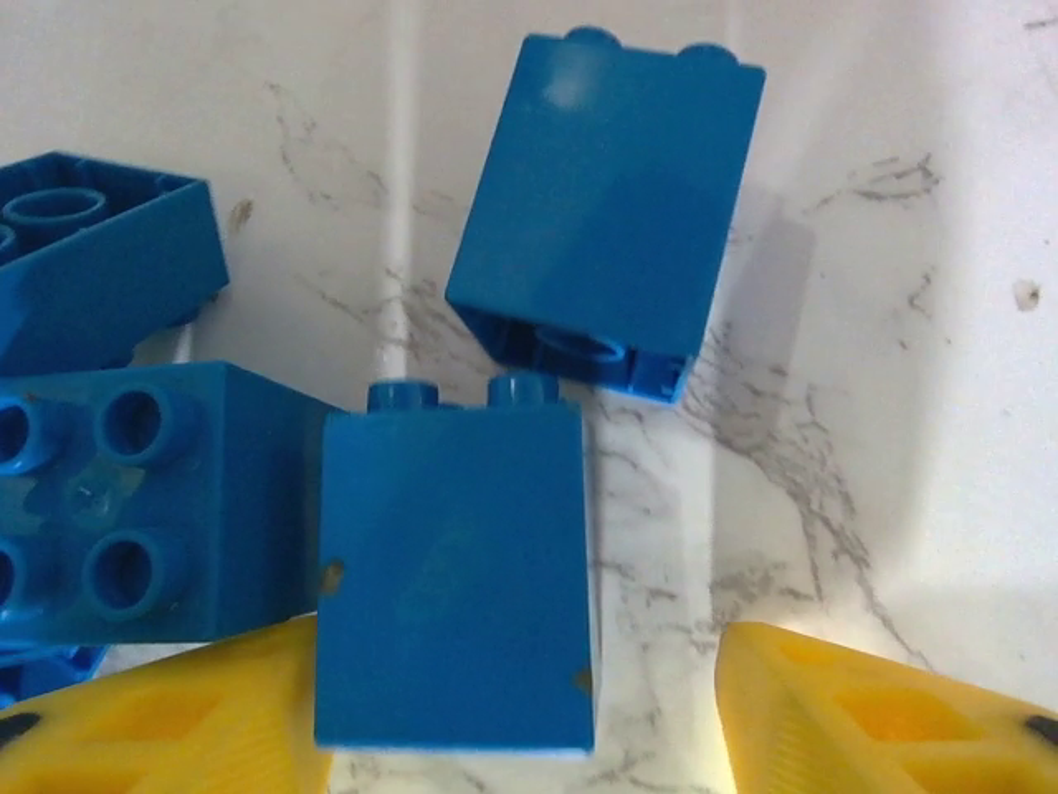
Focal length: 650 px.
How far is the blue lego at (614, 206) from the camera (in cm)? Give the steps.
Real size ~ 3.1 cm
Opposite edges: (482, 175), (727, 233)
Size in pixels = sqrt((727 - 482)**2 + (233 - 175)**2) = 252 px
Depth = focal length * real size / size in pixels = 650 * 3.1 / 252 = 8.0 cm
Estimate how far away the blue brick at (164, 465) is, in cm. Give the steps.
Real size ~ 3.0 cm
Opposite edges: (164, 366), (164, 640)
Size in pixels = 640 - 366 = 274 px
Depth = focal length * real size / size in pixels = 650 * 3.0 / 274 = 7.1 cm
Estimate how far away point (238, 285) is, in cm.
12.0
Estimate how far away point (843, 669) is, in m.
0.07
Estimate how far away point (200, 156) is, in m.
0.13
